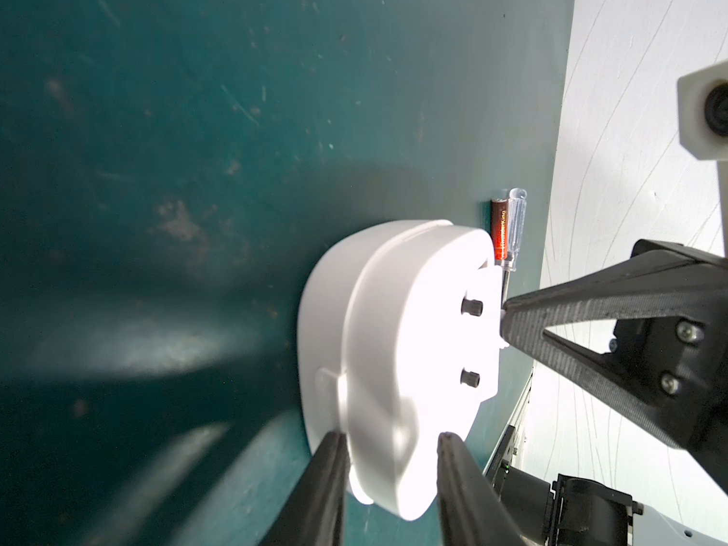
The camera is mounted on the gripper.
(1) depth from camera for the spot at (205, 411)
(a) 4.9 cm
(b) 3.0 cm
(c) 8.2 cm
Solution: c
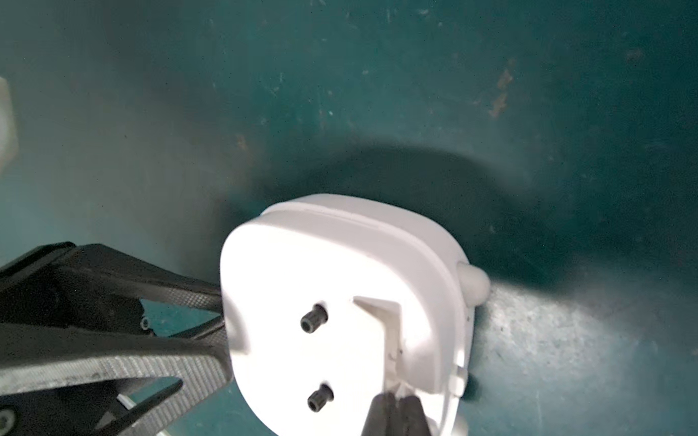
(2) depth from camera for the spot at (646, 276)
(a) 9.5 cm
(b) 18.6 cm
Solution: a
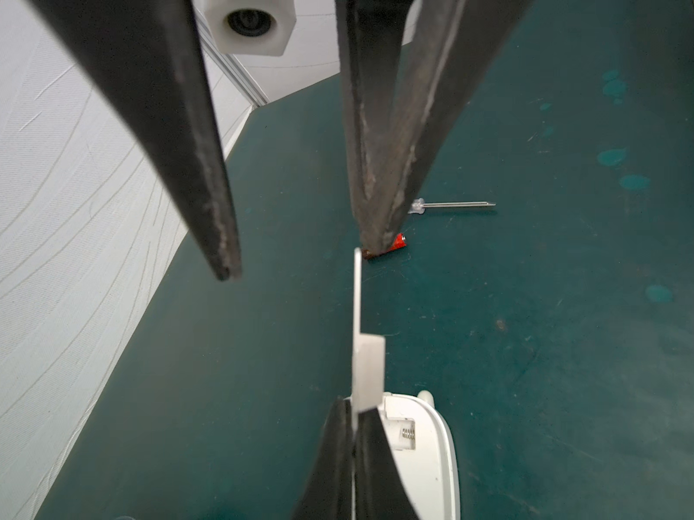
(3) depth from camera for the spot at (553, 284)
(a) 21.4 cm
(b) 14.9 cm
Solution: a
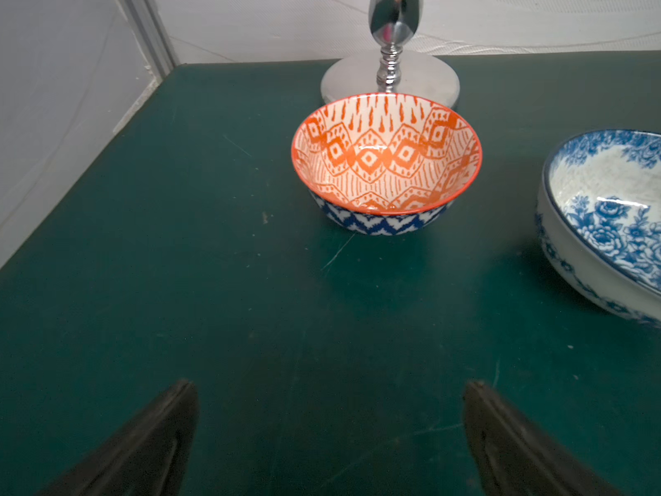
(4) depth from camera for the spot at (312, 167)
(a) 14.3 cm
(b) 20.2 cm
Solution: b
